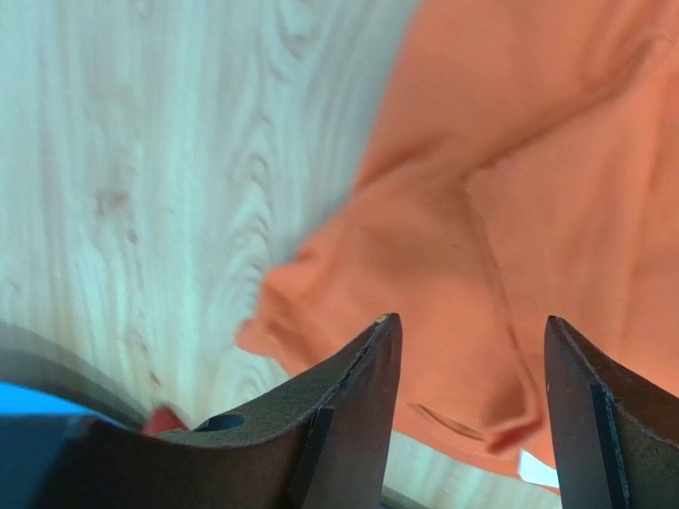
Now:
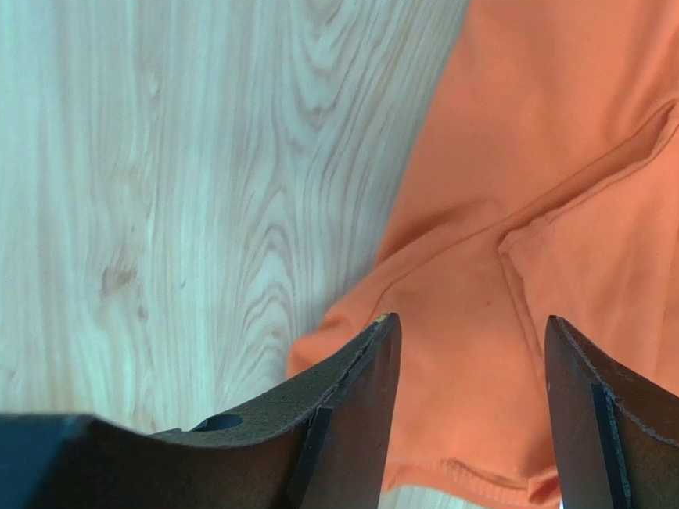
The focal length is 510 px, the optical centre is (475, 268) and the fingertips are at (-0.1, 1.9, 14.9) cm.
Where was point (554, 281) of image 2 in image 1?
[518, 226]
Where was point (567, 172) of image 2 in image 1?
[535, 111]
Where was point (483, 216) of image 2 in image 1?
[449, 154]
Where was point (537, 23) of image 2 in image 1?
out of view
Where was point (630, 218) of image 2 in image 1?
[598, 164]
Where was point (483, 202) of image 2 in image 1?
[450, 139]
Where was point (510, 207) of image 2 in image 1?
[476, 146]
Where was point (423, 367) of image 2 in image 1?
[388, 306]
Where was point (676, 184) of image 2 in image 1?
[648, 130]
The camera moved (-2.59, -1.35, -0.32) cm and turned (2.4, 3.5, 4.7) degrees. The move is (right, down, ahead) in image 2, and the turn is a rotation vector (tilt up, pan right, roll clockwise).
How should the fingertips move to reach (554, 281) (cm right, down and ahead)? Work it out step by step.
Match in image 1: (518, 226)
Lens distortion: small
Without the rotation = (518, 226) rotated by (-2.4, -3.5, -4.7) degrees = (484, 245)
Parallax in x = 484 − 554 = -70 px
Pixels from centre = 484 − 475 = 9 px
Depth = (focal length × move right − pixels from centre × move ahead) / parallax = (510 × (-2.59) − 9 × (-0.32)) / (-70) = (-1320.9 − (-2.88)) / (-70) = -1318.02 / (-70) = 18.8 cm
Right of the camera = (x − centre x) × depth / focal length = (554 − 475) × 18.8 / 510 = 2.9 cm
Down from the camera = (y − centre y) × depth / focal length = (281 − 268) × 18.8 / 510 = 0.5 cm
Offset = (right, down, depth) − fingertips = (2.9, 0.5, 18.8) − (-0.1, 1.9, 14.9) = (3.0, -1.4, 3.9) cm
Would closing now pinch that exact spot? no
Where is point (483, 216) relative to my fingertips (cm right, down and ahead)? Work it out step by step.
Match in image 1: (449, 154)
Lens distortion: small
Without the rotation = (449, 154) rotated by (-2.4, -3.5, -4.7) degrees = (410, 179)
Parallax in x = 410 − 483 = -73 px
Pixels from centre = 410 − 475 = -65 px
Depth = (focal length × move right − pixels from centre × move ahead) / parallax = (510 × (-2.59) − (-65) × (-0.32)) / (-73) = (-1320.9 − 20.8) / (-73) = -1341.7 / (-73) = 18.4 cm
Right of the camera = (x − centre x) × depth / focal length = (483 − 475) × 18.4 / 510 = 0.3 cm
Down from the camera = (y − centre y) × depth / focal length = (216 − 268) × 18.4 / 510 = -1.9 cm
Offset = (right, down, depth) − fingertips = (0.3, -1.9, 18.4) − (-0.1, 1.9, 14.9) = (0.4, -3.8, 3.5) cm
Would closing now pinch that exact spot? no
